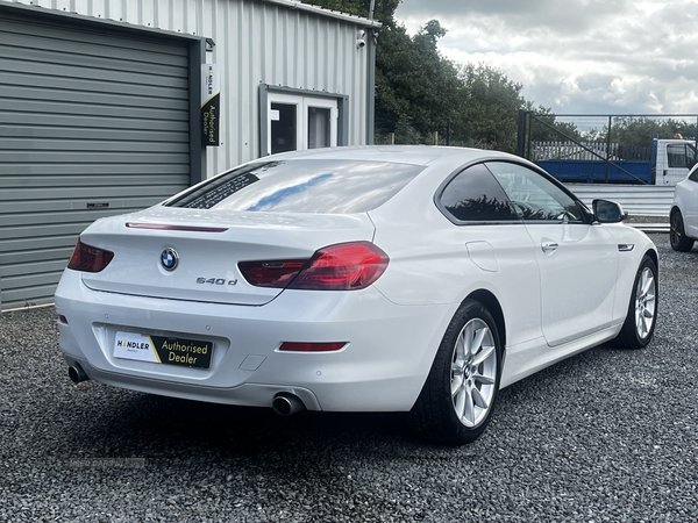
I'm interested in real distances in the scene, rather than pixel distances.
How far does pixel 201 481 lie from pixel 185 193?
181cm

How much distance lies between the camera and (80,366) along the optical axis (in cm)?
406

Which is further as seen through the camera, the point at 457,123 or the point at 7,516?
the point at 457,123

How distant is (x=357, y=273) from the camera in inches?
142

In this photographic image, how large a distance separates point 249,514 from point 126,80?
6976mm

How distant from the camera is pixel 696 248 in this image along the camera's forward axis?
14906mm

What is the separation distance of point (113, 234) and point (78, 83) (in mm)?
5498

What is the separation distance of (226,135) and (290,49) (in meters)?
1.64

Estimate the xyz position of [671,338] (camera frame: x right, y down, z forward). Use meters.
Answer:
(2.63, 0.63, 6.99)

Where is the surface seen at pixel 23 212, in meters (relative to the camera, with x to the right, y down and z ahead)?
(-3.21, -0.49, 8.47)

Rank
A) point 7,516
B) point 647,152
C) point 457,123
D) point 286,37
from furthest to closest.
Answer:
point 457,123 > point 647,152 > point 286,37 > point 7,516

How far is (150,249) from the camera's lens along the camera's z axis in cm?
386

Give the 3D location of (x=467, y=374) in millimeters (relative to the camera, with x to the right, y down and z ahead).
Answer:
(588, 564, 4270)

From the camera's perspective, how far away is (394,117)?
51750 millimetres

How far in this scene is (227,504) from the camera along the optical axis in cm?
351

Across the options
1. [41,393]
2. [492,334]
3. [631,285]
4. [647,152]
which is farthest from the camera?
[647,152]

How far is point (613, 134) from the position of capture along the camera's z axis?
912 inches

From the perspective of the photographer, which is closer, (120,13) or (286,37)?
(120,13)

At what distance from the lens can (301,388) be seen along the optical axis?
3.58 meters

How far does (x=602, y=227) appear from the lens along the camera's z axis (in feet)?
19.2

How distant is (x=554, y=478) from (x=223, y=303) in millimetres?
1670

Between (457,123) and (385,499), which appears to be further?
(457,123)

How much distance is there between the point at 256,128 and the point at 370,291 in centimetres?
766
